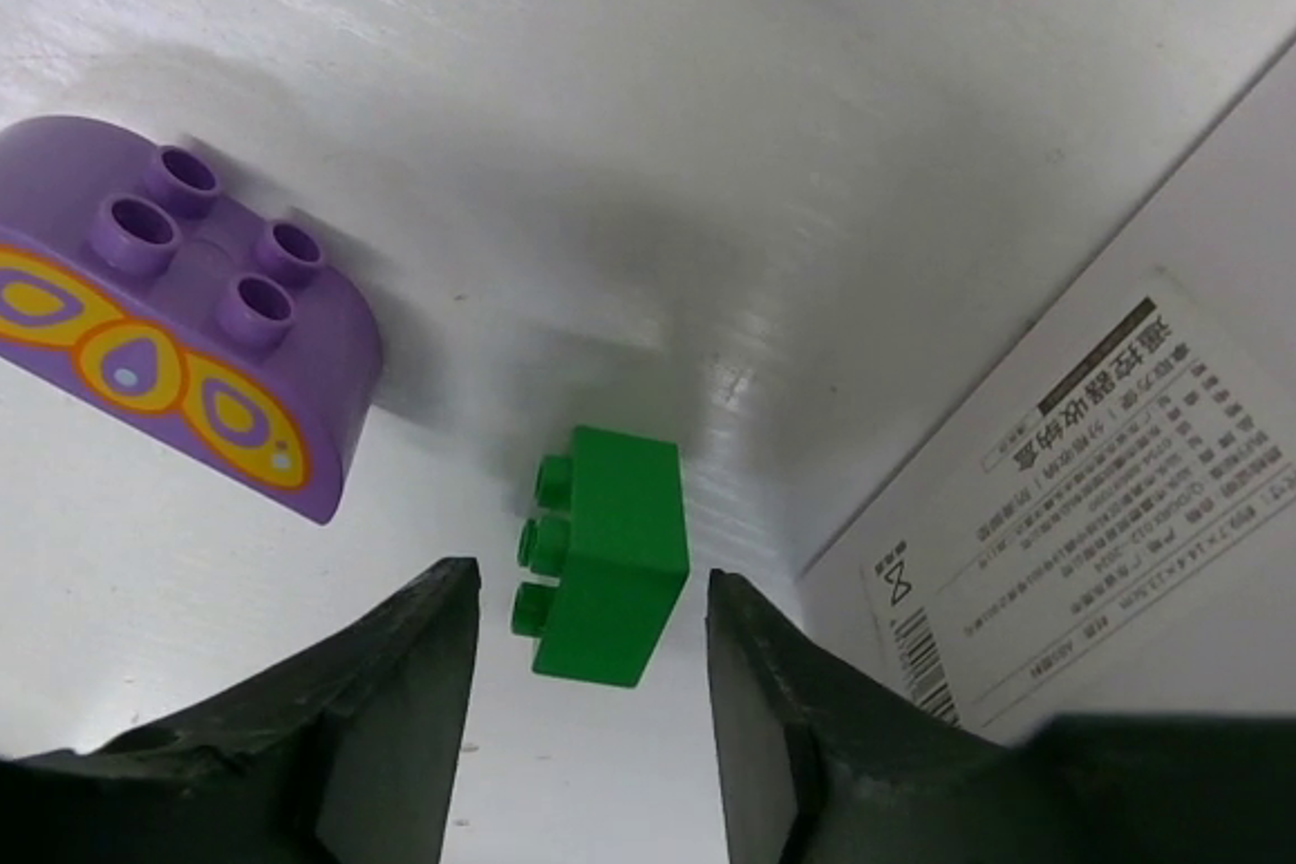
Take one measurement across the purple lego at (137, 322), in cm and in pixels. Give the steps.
Physical size ≈ 3.5 cm
Opposite edges: (95, 403), (215, 176)
Size in the image = √((215 − 95)² + (403 − 176)²) = 257 px
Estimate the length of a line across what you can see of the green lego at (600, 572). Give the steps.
Physical size ≈ 4.3 cm
Opposite edges: (579, 679), (628, 435)
Size in the image = √((628 − 579)² + (679 − 435)²) = 249 px
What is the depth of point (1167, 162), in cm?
12.6
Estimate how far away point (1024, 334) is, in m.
0.145
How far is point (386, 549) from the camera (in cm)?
17.4
